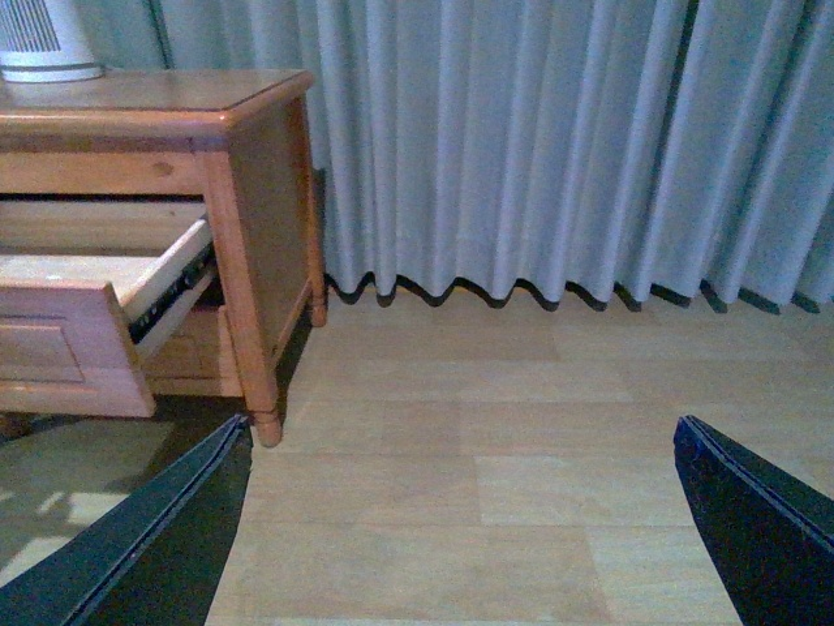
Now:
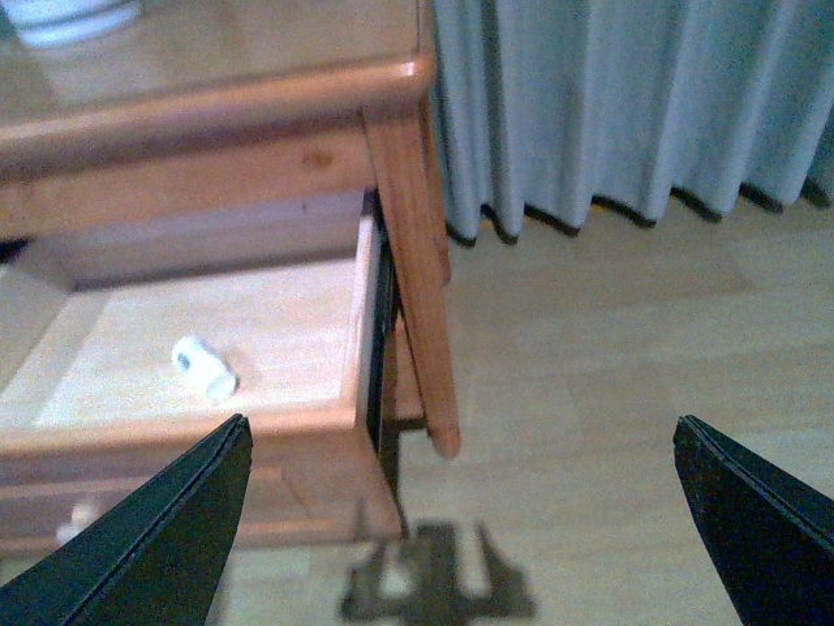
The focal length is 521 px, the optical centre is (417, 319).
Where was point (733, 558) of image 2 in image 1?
on the gripper
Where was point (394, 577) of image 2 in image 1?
out of view
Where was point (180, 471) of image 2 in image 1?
on the gripper
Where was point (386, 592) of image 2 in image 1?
out of view
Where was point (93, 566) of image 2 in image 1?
on the gripper
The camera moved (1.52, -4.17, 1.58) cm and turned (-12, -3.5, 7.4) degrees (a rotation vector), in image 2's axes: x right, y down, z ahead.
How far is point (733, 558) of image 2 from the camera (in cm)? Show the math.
Same point in image 1: it moves with the camera, so can't triangulate
Depth ≈ 8.5 cm
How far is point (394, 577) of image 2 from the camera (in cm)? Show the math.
Same point in image 1: out of view, so can't triangulate
Depth ≈ 58.9 cm
